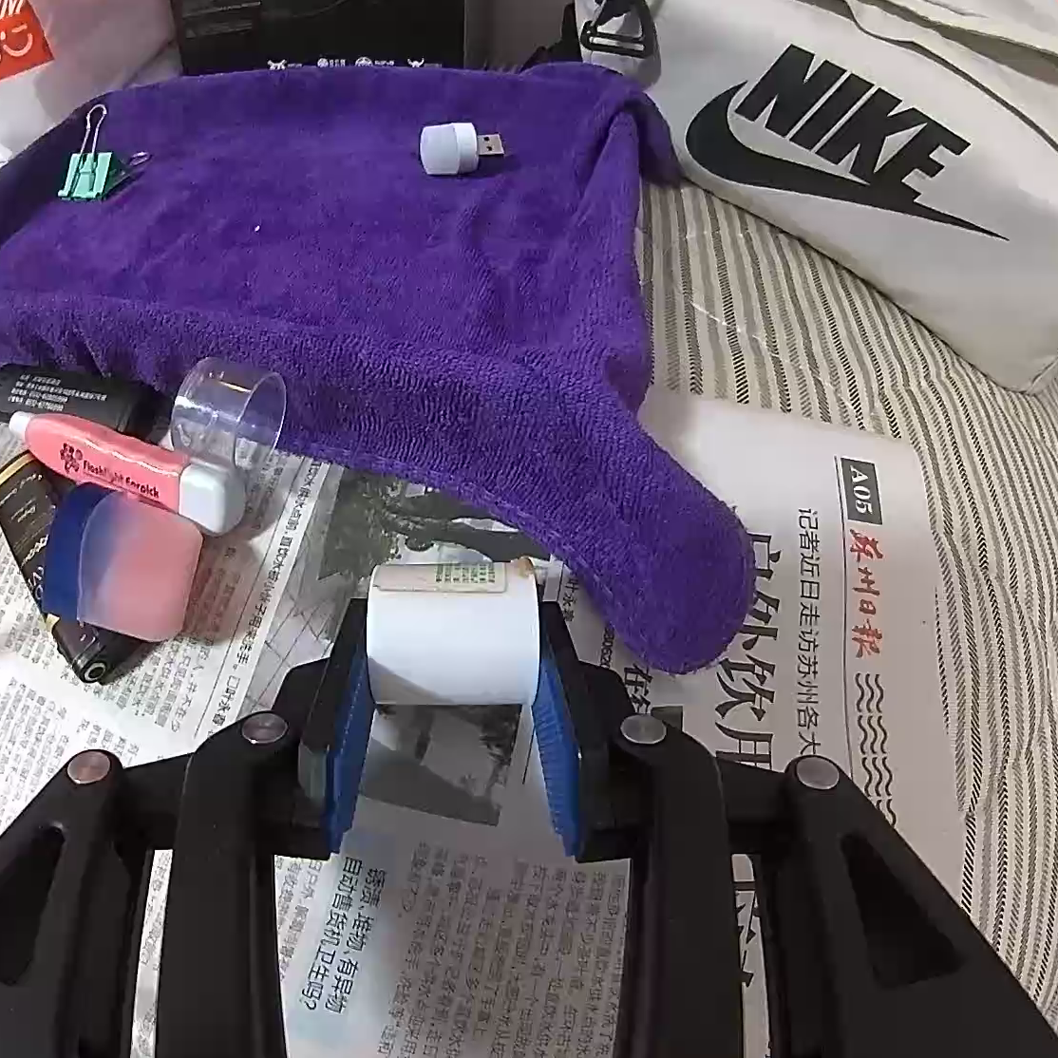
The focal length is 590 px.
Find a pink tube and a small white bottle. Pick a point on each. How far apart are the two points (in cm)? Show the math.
Pink tube: pixel (129, 475), depth ≈ 13.5 cm
Small white bottle: pixel (452, 646), depth ≈ 10.2 cm
Gap in the image plane ≈ 8.9 cm
Depth gap = 13.5 - 10.2 = 3.3 cm
Total distance = sqrt(gap in the image plane^2 + depth gap^2) = sqrt(8.9^2 + 3.3^2) = 9.5 cm
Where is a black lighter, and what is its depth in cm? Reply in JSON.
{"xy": [63, 394], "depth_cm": 15.5}
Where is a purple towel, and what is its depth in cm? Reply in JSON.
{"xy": [348, 280], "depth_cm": 19.0}
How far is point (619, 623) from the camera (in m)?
0.124
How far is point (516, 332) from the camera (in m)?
0.171
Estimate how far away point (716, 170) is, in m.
0.220
